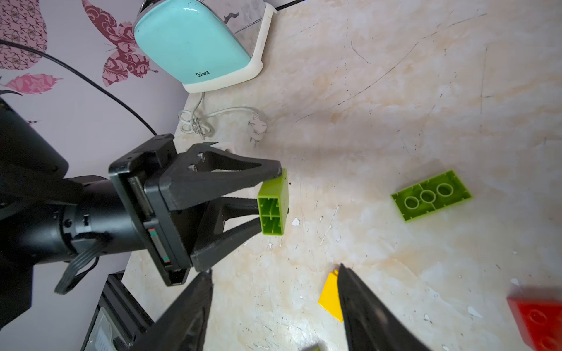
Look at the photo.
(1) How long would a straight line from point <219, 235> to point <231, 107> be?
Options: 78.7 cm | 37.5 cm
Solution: 37.5 cm
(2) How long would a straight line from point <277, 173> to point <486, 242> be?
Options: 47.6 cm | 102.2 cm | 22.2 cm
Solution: 22.2 cm
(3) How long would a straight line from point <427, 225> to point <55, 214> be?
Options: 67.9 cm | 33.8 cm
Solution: 33.8 cm
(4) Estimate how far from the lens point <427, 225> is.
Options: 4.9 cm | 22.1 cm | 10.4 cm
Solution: 22.1 cm
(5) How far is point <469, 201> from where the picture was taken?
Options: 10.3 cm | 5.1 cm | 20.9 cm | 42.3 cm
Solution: 20.9 cm
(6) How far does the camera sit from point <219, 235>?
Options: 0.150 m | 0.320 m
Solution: 0.150 m
